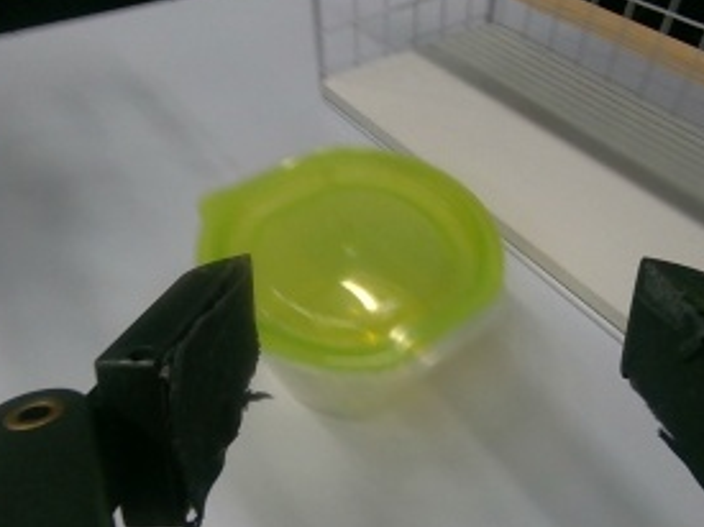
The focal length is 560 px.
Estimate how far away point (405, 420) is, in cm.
21.7
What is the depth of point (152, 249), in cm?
27.8
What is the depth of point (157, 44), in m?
0.43
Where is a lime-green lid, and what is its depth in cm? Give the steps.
Location: (364, 234)
Edge pixels: (200, 259), (500, 259)
Span in pixels = 500 − 200 = 300 px
Real span ≈ 10.2 cm
Distance from the camera = focal length × real span ÷ span in pixels = 560 × 10.2 ÷ 300 = 19.0 cm
